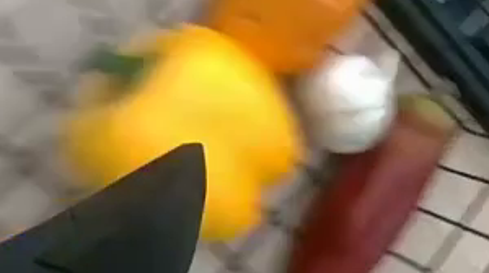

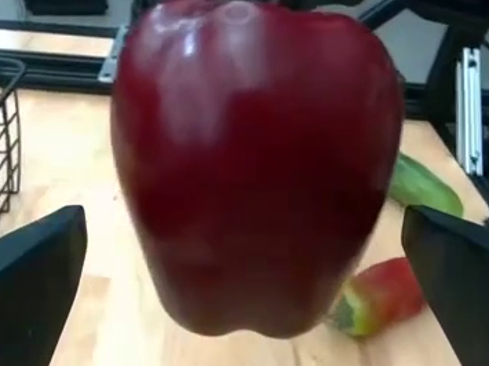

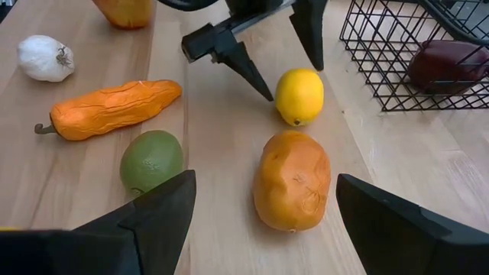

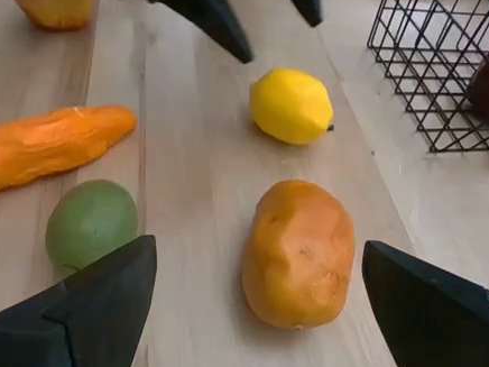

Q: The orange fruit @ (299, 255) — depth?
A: Depth: 18.2 centimetres.
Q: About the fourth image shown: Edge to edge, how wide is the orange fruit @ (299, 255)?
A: Something like 5.8 centimetres.
